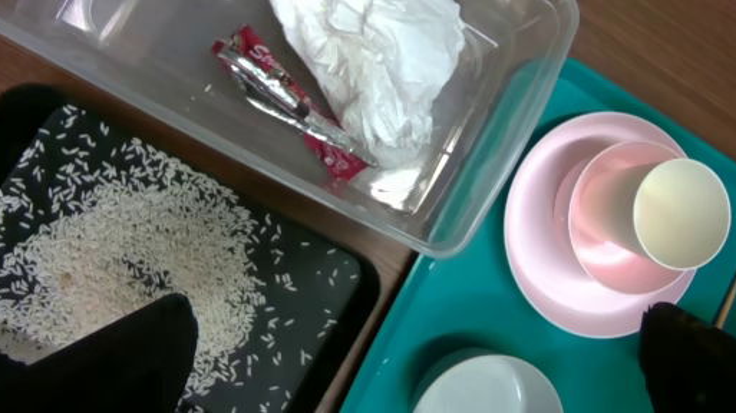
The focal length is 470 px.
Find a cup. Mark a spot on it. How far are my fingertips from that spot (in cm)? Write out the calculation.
Where the fingertips would meet: at (416, 321), depth ≈ 9.5 cm
Cup: at (656, 210), depth ≈ 32.5 cm
Ahead = object depth - fingertip depth = 32.5 - 9.5 = 23.0 cm
Right of the fingertips ≈ 16.6 cm
Down from the fingertips ≈ 0.4 cm
Straight-line distance = sqrt(ahead^2 + right^2 + down^2) = sqrt(23.0^2 + 16.6^2 + 0.4^2) = 28.4 cm
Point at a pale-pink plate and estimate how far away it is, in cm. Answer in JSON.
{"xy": [593, 311], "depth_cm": 39.5}
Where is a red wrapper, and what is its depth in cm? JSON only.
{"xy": [343, 164], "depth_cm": 34.3}
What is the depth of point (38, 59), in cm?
31.9
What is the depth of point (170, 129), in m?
0.335
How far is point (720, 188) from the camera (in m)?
0.320
